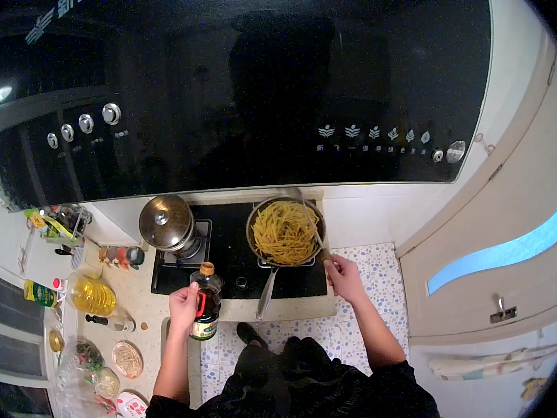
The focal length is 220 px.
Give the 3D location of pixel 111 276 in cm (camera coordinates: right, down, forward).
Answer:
(-85.2, 35.6, 81.9)

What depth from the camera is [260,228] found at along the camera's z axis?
0.841 metres

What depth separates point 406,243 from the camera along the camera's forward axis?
1628 mm

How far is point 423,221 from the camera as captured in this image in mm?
1341

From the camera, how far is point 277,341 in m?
1.351

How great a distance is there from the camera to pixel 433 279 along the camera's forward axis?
1.139m

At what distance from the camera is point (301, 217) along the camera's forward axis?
864mm

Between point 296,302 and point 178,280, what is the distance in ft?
1.706

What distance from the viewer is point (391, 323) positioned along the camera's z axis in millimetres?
1395

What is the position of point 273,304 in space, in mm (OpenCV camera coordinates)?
(-17, 377, 795)

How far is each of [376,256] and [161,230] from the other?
1661mm

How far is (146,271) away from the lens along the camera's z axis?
2.813 ft

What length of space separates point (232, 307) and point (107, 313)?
0.624 meters

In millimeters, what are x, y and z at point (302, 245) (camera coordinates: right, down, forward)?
(92, 140, 812)

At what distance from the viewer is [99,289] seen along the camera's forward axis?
658 mm

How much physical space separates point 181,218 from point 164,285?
0.322 m
